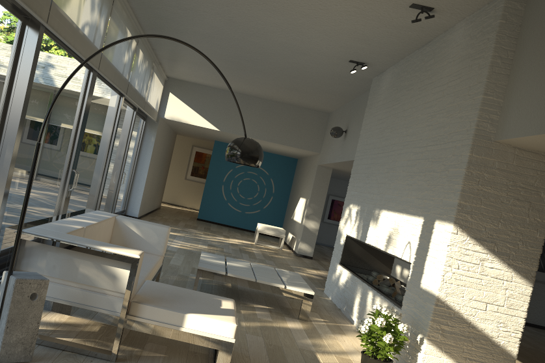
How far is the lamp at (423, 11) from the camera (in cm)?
498.6
